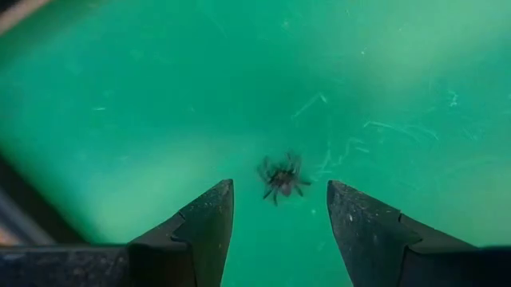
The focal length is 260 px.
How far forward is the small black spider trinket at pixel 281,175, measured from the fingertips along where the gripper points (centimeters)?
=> 4.4 centimeters.
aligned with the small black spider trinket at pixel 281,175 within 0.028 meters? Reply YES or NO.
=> YES.
